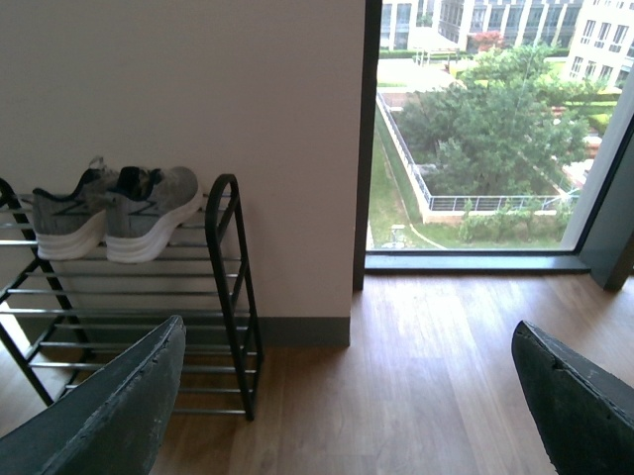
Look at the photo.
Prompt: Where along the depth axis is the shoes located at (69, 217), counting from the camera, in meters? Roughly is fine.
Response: Around 0.56 m

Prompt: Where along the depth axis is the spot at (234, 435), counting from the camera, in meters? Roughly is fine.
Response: Around 0.86 m

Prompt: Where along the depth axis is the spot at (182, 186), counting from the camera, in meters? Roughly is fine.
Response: Around 0.63 m

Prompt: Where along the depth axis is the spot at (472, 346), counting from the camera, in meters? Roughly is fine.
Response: Around 1.08 m

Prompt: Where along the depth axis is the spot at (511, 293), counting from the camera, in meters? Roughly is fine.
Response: Around 1.27 m

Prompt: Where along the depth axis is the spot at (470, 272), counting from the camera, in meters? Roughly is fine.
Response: Around 1.35 m

